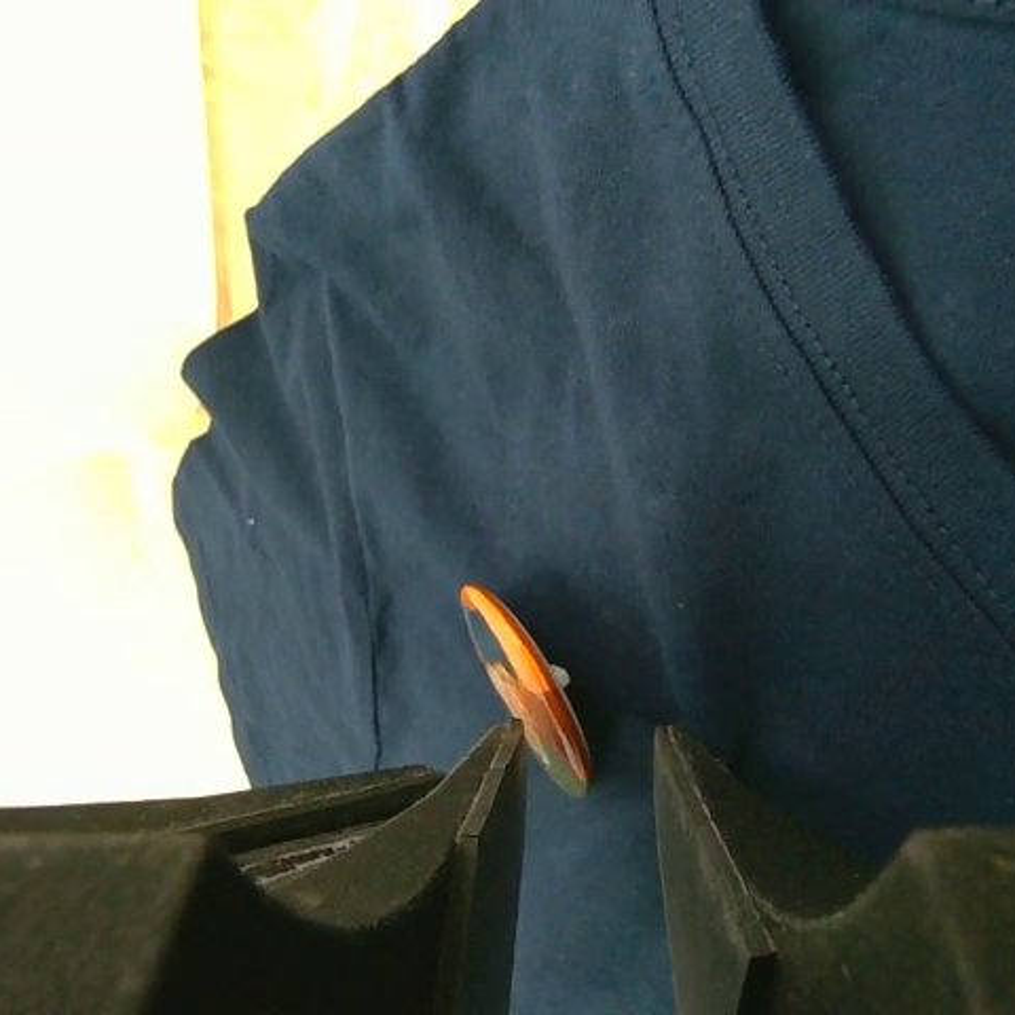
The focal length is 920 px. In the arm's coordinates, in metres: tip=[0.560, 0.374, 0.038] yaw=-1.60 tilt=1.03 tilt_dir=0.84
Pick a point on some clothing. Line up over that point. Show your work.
Clothing: at (870, 339)
Where the gripper would land: (632, 731)
Offset right in the image ≈ 0.046 m
Offset up in the image ≈ 0.061 m
Image right, in the arm's axes = (cos(yaw), sin(yaw)) = (cos(-1.60), sin(-1.60)) = (-0.029, -1.000)
Image up, in the arm's axes = (-sin(yaw), cos(yaw)) = (1.000, -0.029)
Move = offset right × image right + offset up × image up = 0.046 × (-0.029, -1.000) + 0.061 × (1.000, -0.029) = (0.060, -0.048) m
Goal = tip + move = (0.560, 0.374) + (0.060, -0.048) = (0.620, 0.326) m
Distance to move = √(0.060² + (-0.048)²) = 0.077 m
Lined up to begin with (within 0.02 m)? 0.077 ≥ 0.02, so no
